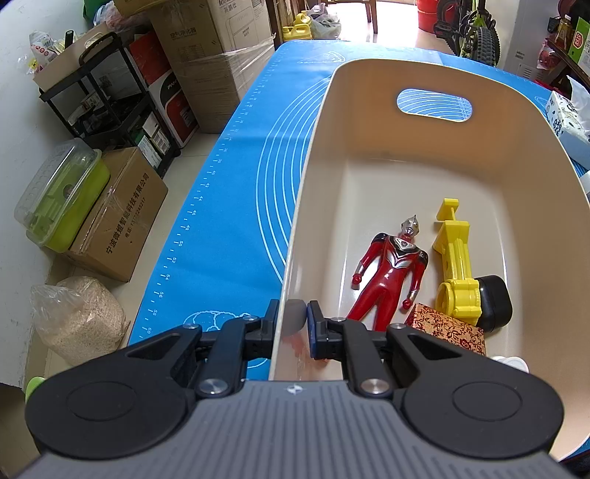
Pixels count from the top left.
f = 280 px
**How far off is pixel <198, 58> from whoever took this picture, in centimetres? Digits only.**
72.5

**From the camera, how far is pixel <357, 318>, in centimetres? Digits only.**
19.9

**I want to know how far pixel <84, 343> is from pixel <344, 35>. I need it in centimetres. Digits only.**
202.1

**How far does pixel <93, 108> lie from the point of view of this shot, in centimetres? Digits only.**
69.2

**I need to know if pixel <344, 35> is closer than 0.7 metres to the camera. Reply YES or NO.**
NO

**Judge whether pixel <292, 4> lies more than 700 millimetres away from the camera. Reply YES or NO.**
YES

